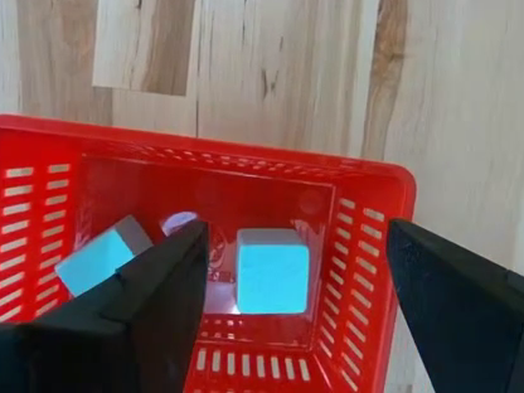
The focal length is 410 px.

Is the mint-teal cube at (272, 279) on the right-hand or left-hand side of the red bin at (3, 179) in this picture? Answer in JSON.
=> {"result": "right"}
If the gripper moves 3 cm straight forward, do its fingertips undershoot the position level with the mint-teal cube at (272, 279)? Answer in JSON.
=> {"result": true}
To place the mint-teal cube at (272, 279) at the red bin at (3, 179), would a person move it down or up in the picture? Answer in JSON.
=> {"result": "up"}
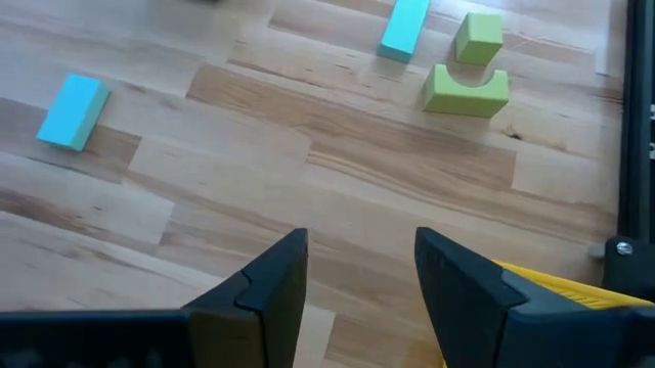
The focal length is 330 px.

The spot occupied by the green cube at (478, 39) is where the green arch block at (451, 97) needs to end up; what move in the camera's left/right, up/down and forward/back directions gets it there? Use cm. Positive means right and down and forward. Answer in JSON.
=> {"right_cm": 2.6, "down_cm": -5.2, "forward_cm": 1.0}
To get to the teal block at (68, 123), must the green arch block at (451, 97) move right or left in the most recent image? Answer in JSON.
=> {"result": "left"}
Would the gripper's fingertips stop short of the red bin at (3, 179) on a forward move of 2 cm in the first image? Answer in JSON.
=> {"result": true}
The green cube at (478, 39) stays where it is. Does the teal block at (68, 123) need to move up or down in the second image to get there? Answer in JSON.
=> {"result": "up"}
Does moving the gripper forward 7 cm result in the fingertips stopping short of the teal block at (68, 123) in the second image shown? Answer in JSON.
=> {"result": true}
